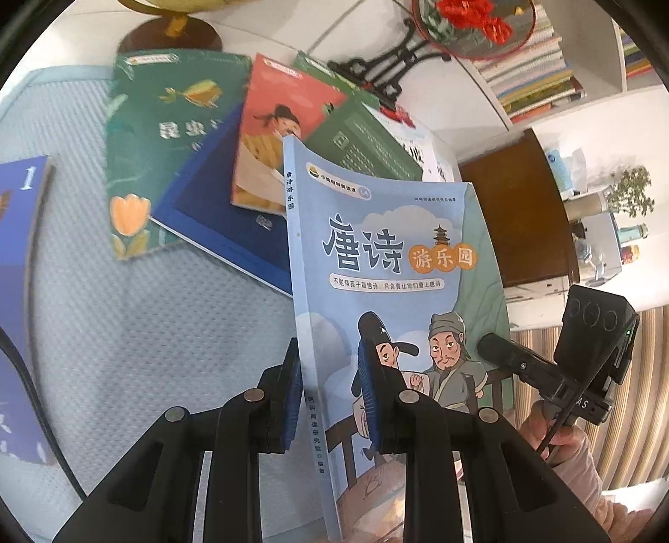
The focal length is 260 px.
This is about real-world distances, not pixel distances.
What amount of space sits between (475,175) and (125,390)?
805 mm

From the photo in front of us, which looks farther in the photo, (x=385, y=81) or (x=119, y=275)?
(x=385, y=81)

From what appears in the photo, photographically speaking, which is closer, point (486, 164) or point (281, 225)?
point (281, 225)

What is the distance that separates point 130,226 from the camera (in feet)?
0.477

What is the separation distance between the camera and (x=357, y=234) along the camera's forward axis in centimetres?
15.3

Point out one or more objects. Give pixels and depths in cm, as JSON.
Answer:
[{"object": "desk", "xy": [141, 335], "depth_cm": 14.3}]

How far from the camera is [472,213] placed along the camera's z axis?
0.194 metres

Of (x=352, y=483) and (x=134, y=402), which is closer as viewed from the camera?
(x=352, y=483)

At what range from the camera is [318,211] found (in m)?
0.138

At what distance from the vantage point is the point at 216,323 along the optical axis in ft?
0.594

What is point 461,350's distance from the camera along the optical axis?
0.529 ft

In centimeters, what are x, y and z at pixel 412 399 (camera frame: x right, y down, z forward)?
(2.5, 4.1, 7.5)

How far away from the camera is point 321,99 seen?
0.923 ft

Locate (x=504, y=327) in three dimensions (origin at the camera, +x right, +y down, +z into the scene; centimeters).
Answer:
(12.8, 4.2, 16.6)

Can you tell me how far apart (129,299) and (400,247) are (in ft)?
0.623

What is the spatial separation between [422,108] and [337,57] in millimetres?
221

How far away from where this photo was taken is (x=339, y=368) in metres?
0.121

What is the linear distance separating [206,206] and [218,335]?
9.9cm
